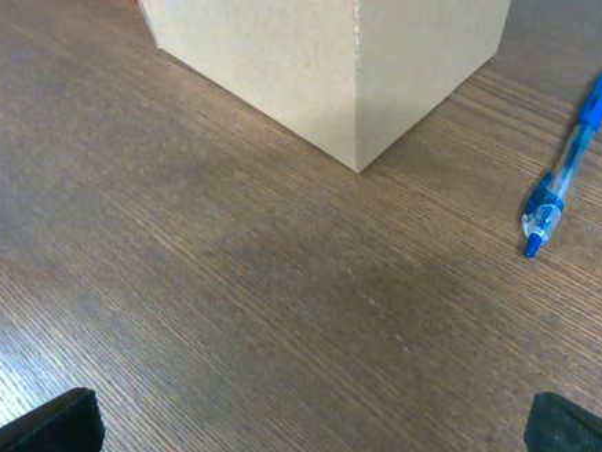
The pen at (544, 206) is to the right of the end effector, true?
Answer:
Yep.
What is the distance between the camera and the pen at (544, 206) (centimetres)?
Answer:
21.3
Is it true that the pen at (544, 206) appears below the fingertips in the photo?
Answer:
Nope.
